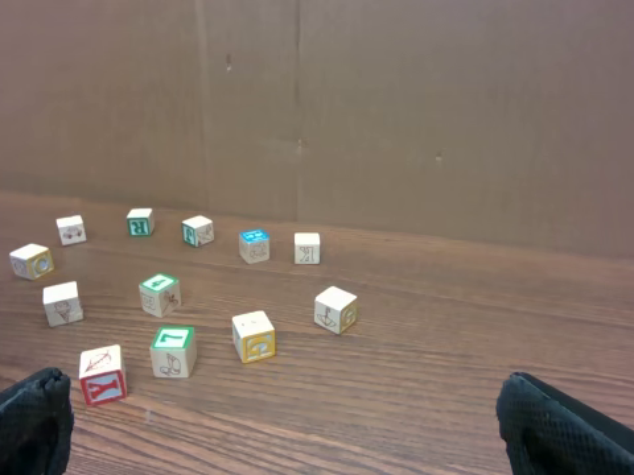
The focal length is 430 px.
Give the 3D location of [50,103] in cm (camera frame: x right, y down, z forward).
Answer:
(-44.5, -22.4, 68.8)

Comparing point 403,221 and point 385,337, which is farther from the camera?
point 403,221

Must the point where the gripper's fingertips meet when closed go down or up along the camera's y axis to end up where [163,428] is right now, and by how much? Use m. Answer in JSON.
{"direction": "down", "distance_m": 0.104}

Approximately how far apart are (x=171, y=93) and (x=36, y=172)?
346mm

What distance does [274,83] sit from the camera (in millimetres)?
575

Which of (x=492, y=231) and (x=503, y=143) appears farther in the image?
(x=492, y=231)

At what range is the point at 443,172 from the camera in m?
0.576

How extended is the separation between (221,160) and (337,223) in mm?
200

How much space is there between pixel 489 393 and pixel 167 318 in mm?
300

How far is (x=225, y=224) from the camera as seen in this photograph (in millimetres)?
634

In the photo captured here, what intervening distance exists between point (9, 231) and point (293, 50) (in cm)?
47.9

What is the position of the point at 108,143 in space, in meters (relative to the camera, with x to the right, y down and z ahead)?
(-0.342, -0.156, 0.685)

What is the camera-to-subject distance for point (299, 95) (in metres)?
0.574

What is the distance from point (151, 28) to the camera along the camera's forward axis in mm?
587

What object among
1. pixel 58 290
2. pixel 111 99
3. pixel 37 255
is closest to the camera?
pixel 58 290

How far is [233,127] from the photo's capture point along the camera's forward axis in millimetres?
616

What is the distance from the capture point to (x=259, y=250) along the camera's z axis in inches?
20.97

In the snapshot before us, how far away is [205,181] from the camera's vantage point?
665 mm

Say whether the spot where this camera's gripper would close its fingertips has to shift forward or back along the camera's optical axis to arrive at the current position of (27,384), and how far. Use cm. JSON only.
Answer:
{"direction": "back", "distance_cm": 1.8}

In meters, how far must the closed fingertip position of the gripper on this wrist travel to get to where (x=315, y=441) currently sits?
0.234

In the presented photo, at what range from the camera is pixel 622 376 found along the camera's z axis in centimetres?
37.2

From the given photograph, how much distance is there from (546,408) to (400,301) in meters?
0.389

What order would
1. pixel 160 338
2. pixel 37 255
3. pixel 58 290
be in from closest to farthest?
pixel 160 338 < pixel 58 290 < pixel 37 255

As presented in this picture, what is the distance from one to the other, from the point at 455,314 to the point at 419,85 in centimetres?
28.4

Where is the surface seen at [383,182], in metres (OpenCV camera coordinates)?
(0.092, -0.076, 0.599)

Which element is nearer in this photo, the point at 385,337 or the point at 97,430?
the point at 97,430

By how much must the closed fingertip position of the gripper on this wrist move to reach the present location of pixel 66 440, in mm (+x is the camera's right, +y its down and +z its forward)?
(-48, 8, -7)
